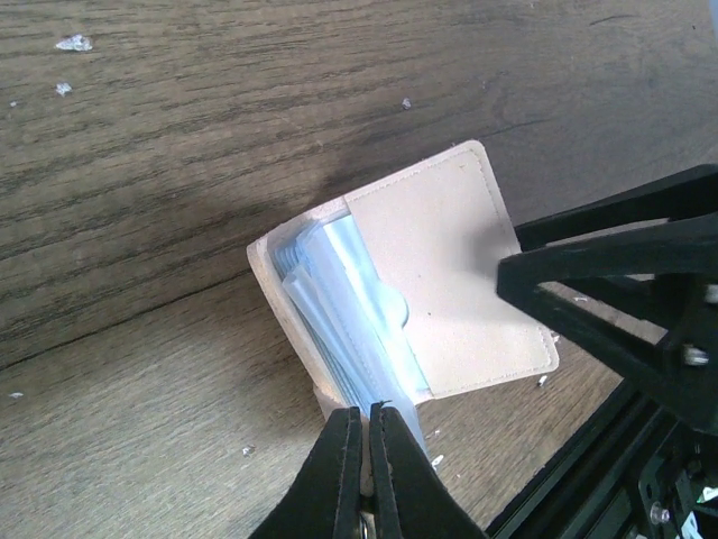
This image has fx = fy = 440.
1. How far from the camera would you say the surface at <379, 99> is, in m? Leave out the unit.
0.213
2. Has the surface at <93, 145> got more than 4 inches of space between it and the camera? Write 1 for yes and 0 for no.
1
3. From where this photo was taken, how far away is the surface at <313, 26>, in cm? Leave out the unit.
19.6
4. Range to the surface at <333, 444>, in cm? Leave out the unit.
7.4
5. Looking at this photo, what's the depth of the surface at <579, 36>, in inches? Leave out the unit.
12.3
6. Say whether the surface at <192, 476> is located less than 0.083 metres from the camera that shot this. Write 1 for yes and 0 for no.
0
